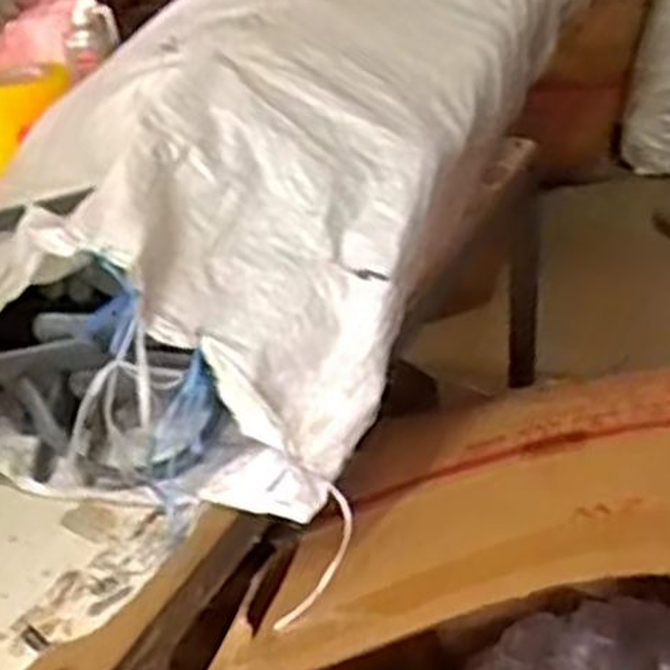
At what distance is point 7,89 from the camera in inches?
53.22

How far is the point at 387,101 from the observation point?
0.907 m

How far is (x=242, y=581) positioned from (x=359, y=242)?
56.6 centimetres

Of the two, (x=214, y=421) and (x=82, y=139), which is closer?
(x=214, y=421)

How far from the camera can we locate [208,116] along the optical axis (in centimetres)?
79.4

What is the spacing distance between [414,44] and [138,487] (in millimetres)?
536

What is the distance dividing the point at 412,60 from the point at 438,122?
0.394 feet

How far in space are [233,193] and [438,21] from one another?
0.418 metres

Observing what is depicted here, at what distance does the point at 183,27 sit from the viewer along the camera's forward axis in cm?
103.1

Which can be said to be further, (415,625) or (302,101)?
(302,101)

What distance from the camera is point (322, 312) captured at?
0.731 meters

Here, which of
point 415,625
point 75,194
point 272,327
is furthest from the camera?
point 75,194

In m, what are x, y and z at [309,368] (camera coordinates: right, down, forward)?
(-0.018, 0.024, 0.712)

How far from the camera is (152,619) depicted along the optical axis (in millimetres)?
646

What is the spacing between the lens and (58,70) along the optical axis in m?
1.389

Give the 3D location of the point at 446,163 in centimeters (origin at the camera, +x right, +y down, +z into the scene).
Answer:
(9.2, -14.1, 86.4)

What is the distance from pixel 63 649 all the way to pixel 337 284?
1.054 ft

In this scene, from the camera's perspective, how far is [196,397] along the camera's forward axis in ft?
2.523

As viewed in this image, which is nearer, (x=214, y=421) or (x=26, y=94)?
(x=214, y=421)

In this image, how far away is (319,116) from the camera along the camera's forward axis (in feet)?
2.771

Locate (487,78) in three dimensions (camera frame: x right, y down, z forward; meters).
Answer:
(0.149, -0.250, 1.036)

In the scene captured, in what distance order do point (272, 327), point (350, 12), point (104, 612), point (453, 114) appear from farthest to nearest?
point (350, 12)
point (453, 114)
point (272, 327)
point (104, 612)

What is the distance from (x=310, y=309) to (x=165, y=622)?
241mm
